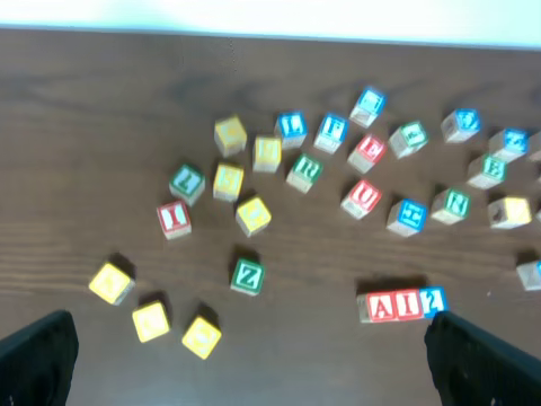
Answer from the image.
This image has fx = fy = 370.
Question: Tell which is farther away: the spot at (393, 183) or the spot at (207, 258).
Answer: the spot at (393, 183)

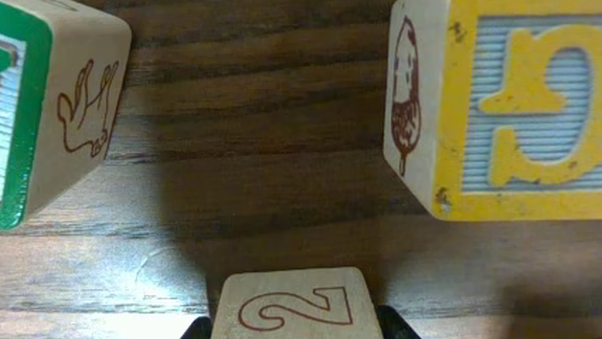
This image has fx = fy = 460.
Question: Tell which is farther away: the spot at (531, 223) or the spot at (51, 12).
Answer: the spot at (531, 223)

